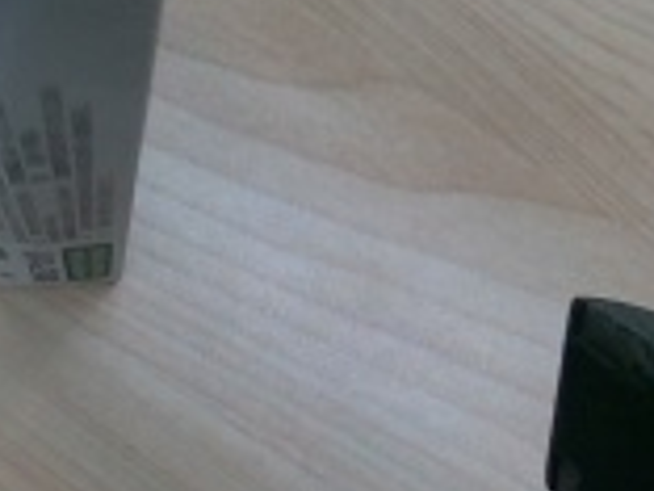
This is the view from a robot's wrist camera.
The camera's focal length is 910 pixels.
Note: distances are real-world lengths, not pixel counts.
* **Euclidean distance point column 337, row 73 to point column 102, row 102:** 5 inches
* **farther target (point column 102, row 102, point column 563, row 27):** point column 563, row 27
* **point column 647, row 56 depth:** 9 inches
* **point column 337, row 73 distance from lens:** 8 inches
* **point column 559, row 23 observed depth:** 9 inches
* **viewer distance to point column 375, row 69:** 8 inches
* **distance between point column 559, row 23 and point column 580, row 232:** 2 inches
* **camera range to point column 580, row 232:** 9 inches
